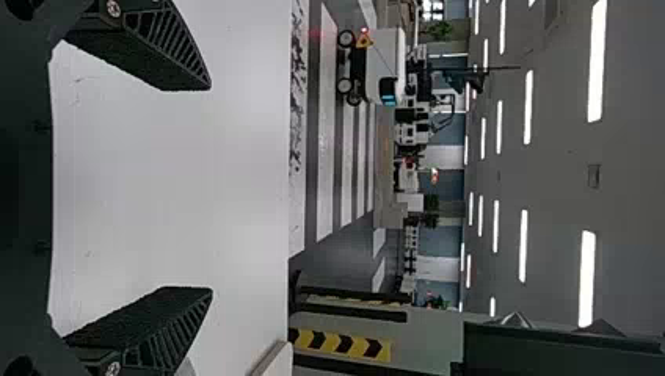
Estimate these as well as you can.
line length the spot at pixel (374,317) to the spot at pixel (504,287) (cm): 608
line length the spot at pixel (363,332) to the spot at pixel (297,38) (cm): 222
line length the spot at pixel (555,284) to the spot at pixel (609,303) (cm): 135
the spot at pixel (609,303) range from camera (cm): 315
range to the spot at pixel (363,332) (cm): 235
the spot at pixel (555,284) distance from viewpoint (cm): 444
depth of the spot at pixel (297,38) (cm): 260
